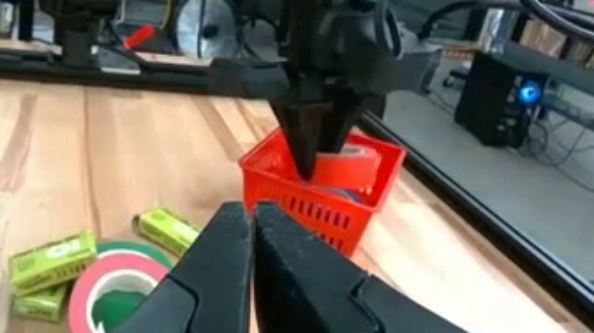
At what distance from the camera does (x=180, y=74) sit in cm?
77.8

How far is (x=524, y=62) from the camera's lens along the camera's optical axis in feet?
11.240

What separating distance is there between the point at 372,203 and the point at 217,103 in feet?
1.136

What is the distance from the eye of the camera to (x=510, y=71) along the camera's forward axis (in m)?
3.338

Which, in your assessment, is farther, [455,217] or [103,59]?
[103,59]

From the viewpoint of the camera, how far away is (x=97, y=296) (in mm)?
308

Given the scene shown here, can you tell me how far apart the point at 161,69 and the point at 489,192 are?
2.264 metres

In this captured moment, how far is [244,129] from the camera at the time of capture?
694 mm

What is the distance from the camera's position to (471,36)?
4.792 metres

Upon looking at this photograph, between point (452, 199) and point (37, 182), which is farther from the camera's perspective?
point (452, 199)

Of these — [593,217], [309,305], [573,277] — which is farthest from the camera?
[593,217]

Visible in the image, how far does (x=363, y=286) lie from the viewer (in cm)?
7.6

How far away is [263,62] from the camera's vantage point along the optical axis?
1.341ft

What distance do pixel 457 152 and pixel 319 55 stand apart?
2.895 m

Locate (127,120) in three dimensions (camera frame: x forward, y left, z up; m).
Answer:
(0.639, 0.195, 0.053)

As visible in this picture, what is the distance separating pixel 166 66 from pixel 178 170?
0.279 m

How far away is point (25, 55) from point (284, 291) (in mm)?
733

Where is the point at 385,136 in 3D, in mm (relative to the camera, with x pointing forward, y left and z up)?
(742, -106, 38)

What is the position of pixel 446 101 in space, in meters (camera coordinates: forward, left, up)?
(4.006, -0.974, 0.439)

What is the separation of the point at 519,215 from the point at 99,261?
2.537m

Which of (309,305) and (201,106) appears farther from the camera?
(201,106)

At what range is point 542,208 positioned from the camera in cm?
274.6

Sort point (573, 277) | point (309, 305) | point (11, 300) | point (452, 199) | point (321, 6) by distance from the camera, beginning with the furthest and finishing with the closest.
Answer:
point (452, 199) → point (573, 277) → point (321, 6) → point (11, 300) → point (309, 305)
